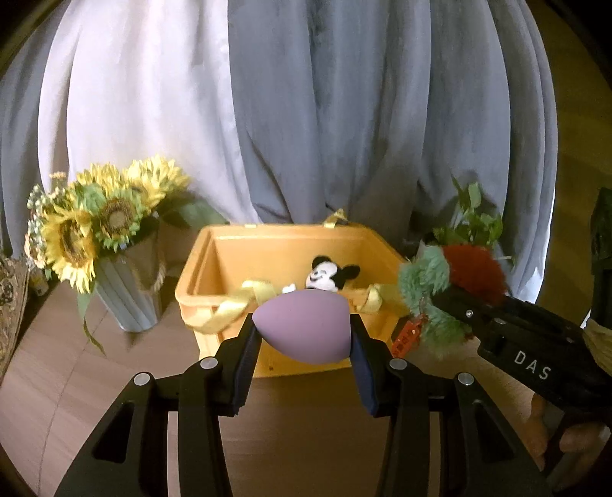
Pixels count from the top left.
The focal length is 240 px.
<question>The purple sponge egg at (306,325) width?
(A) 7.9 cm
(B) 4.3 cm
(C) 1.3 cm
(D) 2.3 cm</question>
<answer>(B) 4.3 cm</answer>
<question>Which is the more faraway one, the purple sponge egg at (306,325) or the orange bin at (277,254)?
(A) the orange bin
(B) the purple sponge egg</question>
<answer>(A) the orange bin</answer>
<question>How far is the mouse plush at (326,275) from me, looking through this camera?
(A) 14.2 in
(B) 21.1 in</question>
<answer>(A) 14.2 in</answer>
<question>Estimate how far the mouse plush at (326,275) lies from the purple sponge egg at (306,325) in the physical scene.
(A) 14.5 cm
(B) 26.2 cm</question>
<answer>(B) 26.2 cm</answer>
